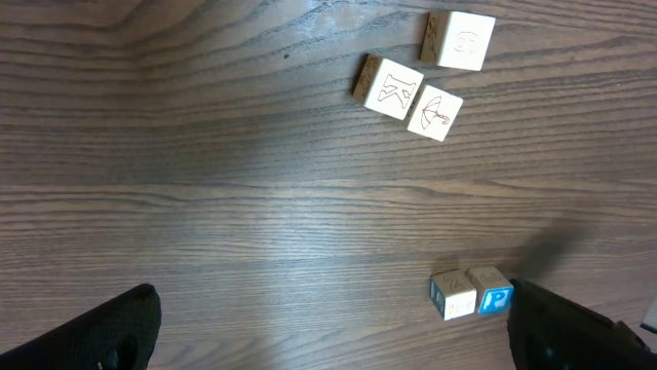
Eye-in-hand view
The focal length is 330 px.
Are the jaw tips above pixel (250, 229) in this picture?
No.
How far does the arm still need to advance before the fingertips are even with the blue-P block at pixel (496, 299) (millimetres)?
Roughly 161mm ahead of the tips.
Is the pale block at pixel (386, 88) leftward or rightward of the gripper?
Looks like right.
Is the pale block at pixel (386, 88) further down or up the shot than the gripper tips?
The pale block at pixel (386, 88) is further up in the shot.
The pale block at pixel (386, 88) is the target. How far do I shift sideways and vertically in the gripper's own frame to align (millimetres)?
Shift 34mm right and 36mm up.
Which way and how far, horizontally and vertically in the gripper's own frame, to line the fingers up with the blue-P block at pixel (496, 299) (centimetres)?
It's 15.6cm right and 16.0cm down.
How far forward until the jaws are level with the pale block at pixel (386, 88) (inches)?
Estimated 5.3in.
